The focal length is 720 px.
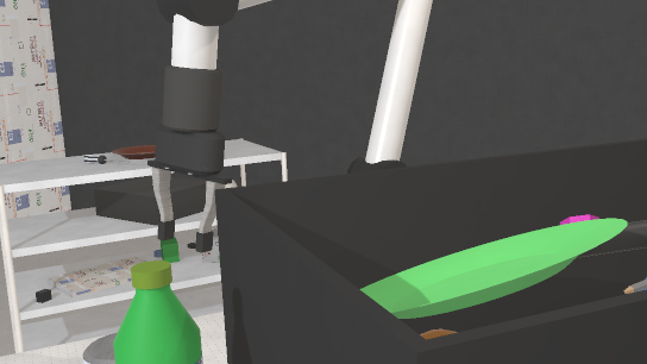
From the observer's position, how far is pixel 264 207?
691 millimetres

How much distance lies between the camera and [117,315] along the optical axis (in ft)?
6.161

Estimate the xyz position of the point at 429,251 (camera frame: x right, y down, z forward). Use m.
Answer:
(0.113, 0.074, 0.764)

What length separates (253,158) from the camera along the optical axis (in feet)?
5.641

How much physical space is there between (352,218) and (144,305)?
24.1 cm

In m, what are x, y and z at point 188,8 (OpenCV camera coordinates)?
(-0.130, -0.168, 0.707)

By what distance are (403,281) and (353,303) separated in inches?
12.39

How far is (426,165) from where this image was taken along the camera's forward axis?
0.749 m

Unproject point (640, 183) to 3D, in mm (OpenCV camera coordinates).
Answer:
(383, 2, 855)

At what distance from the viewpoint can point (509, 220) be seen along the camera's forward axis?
2.607ft

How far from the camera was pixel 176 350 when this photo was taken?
0.554 metres

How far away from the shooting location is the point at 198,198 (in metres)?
1.757

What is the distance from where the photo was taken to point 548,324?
33.7 cm

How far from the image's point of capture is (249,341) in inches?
24.26
